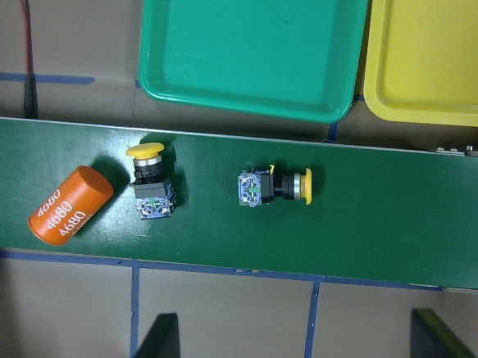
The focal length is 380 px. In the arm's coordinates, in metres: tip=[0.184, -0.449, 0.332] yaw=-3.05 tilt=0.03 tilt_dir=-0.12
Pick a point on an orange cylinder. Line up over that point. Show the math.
Orange cylinder: at (86, 190)
Where the gripper would land: (283, 209)
Offset right in the picture: about -0.203 m
Offset up in the picture: about 0.029 m
Picture right, in the arm's axes = (cos(yaw), sin(yaw)) = (cos(-3.05), sin(-3.05)) = (-0.996, -0.091)
Picture up, in the arm's axes = (-sin(yaw), cos(yaw)) = (0.091, -0.996)
Move = offset right * picture right + offset up * picture up = -0.203 * (-0.996, -0.091) + 0.029 * (0.091, -0.996) = (0.205, -0.010) m
New position = tip + move = (0.184, -0.449) + (0.205, -0.010) = (0.389, -0.459) m
Length of the move = sqrt(0.205^2 + (-0.010)^2) = 0.205 m
Lined up before the move (within 0.02 m)? 0.205 >= 0.02, so no
